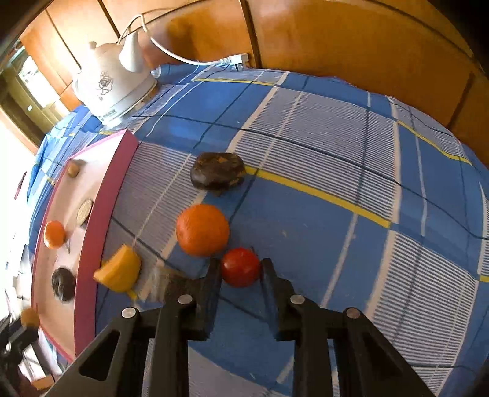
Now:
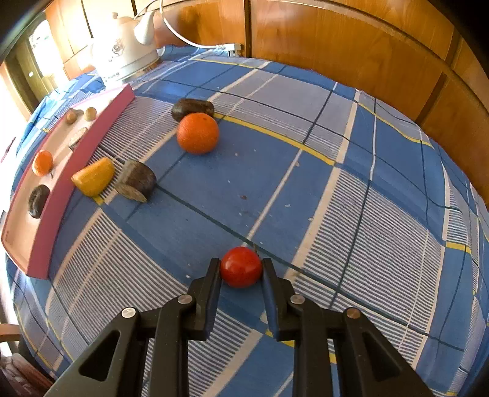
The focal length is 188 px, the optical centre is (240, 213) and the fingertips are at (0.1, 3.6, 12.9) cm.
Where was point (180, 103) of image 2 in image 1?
[199, 166]
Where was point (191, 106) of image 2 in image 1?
[214, 173]
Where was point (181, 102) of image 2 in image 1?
[201, 167]
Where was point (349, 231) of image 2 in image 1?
[401, 303]
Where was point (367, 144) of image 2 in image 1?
[416, 184]
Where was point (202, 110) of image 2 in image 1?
[230, 176]
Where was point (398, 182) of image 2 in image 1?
[445, 227]
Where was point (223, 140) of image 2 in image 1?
[262, 212]
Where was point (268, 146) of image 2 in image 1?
[319, 215]
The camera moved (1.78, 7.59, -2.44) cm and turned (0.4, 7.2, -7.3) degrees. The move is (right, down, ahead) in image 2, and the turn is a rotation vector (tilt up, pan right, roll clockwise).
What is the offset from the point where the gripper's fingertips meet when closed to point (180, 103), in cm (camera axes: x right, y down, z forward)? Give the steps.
In image 1: (199, 166)
Lens distortion: too large to triangulate
Estimated depth ≈ 17.4 cm
Right of the camera ≈ -6.6 cm
Down from the camera ≈ -12.2 cm
Offset = (right, down, depth) - fingertips = (-6.6, -12.2, 17.4) - (0.1, 3.6, 12.9) = (-6.7, -15.8, 4.5) cm
Would closing now pinch that exact spot? no
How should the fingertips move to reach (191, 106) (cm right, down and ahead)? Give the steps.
In image 1: (214, 173)
Lens distortion: too large to triangulate
Estimated depth ≈ 16.8 cm
Right of the camera ≈ -5.1 cm
Down from the camera ≈ -11.1 cm
Offset = (right, down, depth) - fingertips = (-5.1, -11.1, 16.8) - (0.1, 3.6, 12.9) = (-5.2, -14.7, 3.9) cm
Would closing now pinch that exact spot? no
